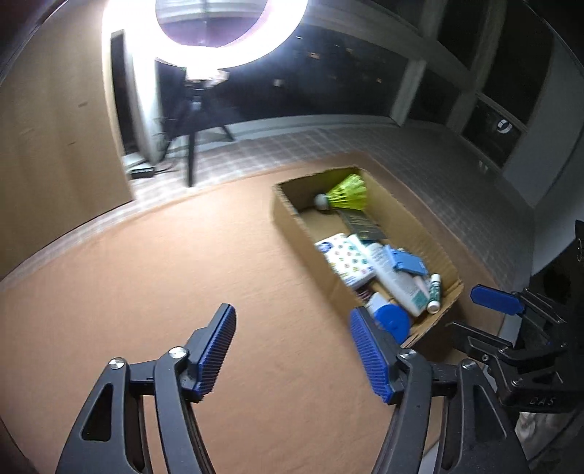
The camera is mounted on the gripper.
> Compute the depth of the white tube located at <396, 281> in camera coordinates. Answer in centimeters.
26.6 centimeters.
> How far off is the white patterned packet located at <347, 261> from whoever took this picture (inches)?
Maybe 11.0 inches.
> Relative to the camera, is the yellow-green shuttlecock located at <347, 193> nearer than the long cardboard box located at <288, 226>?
no
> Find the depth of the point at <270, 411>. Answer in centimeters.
About 19.4 centimeters from the camera.
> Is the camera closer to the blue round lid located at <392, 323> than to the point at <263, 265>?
yes
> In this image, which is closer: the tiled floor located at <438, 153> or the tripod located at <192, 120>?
The tripod is in front.
